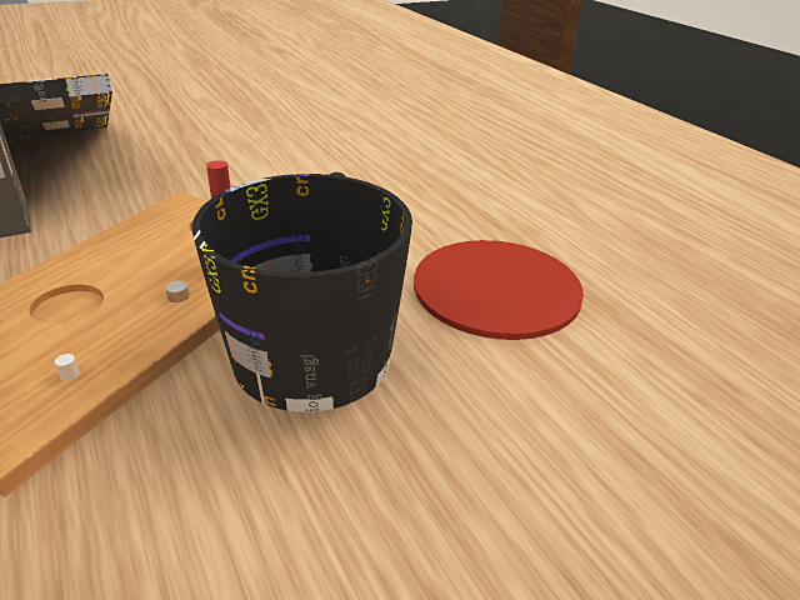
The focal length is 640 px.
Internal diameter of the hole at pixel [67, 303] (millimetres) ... 34
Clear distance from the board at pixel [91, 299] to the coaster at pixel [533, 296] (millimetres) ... 60
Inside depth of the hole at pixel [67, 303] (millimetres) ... 4
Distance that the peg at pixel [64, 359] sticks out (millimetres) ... 8
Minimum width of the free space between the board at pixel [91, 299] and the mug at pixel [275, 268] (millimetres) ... 13
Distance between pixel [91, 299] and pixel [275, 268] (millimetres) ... 100
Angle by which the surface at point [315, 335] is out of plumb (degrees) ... 6
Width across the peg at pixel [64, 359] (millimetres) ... 8
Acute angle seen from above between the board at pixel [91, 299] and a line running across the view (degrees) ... 62
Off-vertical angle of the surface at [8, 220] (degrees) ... 0
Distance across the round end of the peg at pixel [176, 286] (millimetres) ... 11
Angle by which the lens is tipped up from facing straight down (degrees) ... 55
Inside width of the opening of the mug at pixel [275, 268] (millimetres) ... 83
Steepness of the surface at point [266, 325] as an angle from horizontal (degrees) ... 84
